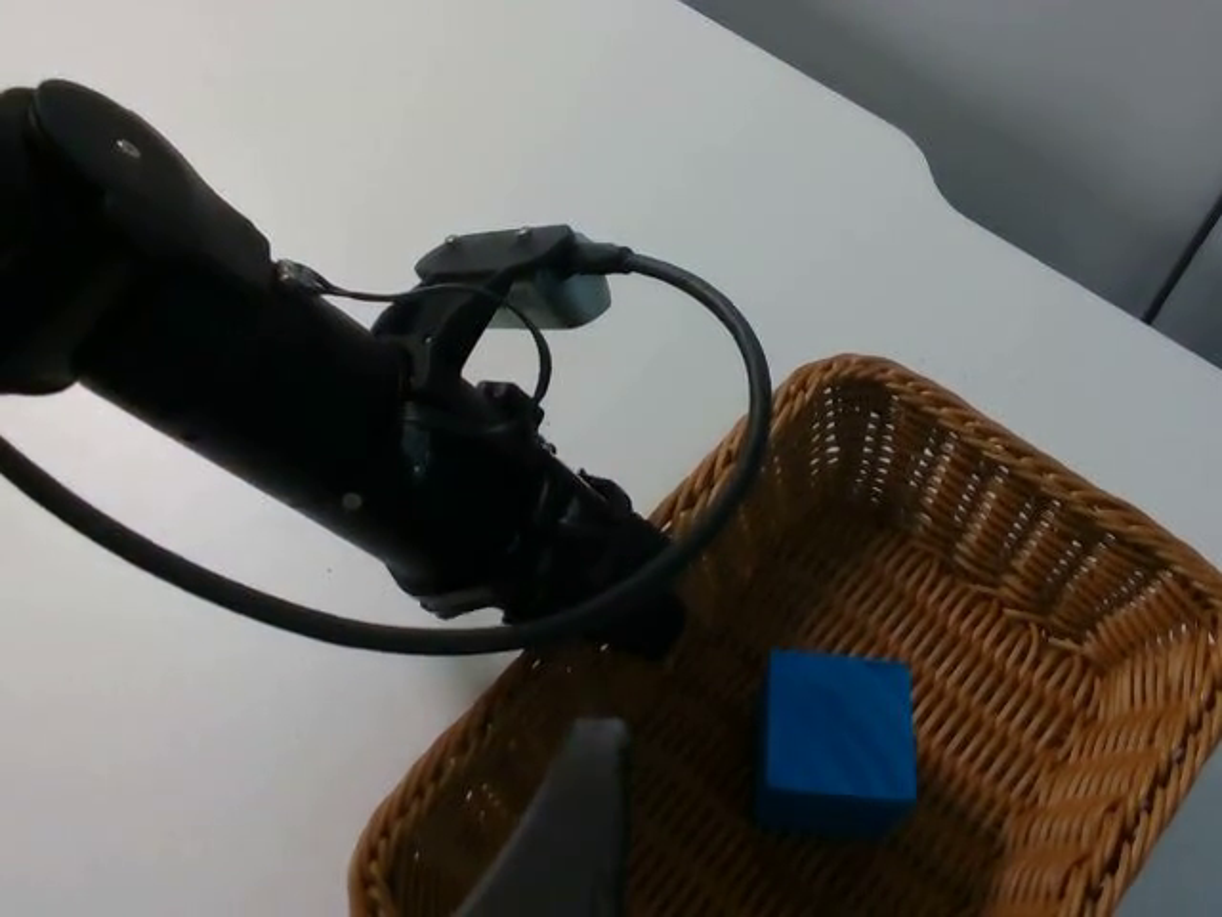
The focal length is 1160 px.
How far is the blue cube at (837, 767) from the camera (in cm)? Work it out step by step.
Actual size ≈ 6.5 cm
Edges: (834, 837), (843, 658)
Size in pixels = √((843 - 834)² + (837 - 658)²) = 179 px
Depth = focal length · actual size / size in pixels = 1160 · 6.5 / 179 = 42.1 cm
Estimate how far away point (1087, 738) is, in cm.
43.8
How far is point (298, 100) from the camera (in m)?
0.63
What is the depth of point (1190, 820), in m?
0.44
